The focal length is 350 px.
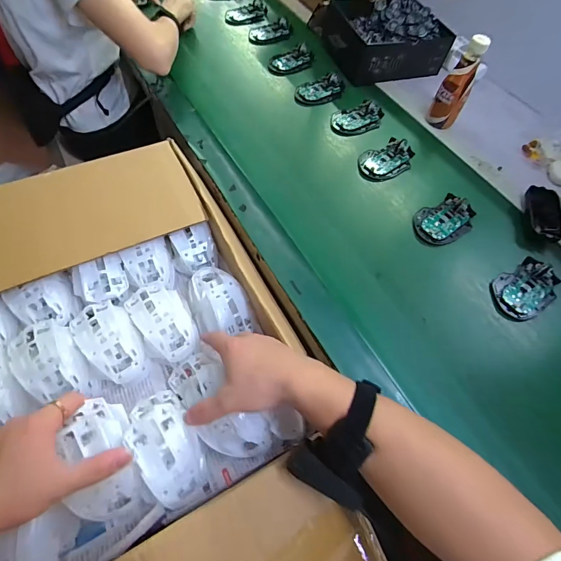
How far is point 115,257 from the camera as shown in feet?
1.59

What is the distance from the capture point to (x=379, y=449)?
293 millimetres

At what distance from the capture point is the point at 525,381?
0.49 metres

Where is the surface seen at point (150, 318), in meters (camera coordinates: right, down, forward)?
(-0.163, 0.046, 0.448)

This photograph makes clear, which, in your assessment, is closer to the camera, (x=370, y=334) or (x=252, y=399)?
(x=252, y=399)

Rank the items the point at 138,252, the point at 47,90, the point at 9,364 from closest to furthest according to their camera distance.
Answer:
the point at 9,364 < the point at 138,252 < the point at 47,90

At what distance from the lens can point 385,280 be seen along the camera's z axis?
0.53 m

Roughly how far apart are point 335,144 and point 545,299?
43.8 centimetres

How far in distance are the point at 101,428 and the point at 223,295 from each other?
19.7cm

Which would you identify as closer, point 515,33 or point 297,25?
point 515,33

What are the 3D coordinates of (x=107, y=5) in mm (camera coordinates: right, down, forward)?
(-286, -455, 562)

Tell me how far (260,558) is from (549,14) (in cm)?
104.1

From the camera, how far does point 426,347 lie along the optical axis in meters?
0.49

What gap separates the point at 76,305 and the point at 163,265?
0.12 m

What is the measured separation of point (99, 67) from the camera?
2.472 feet

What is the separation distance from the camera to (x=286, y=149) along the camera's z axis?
2.141ft

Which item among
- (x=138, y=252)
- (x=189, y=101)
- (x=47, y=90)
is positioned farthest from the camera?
(x=47, y=90)

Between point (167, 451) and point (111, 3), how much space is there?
2.223 feet

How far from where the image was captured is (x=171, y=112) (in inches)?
26.01

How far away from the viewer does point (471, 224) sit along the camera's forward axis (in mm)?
578

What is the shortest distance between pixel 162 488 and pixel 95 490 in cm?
6.1

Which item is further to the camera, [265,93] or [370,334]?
[265,93]

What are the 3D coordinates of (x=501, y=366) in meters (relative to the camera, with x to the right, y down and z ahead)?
(0.319, 0.122, 0.510)
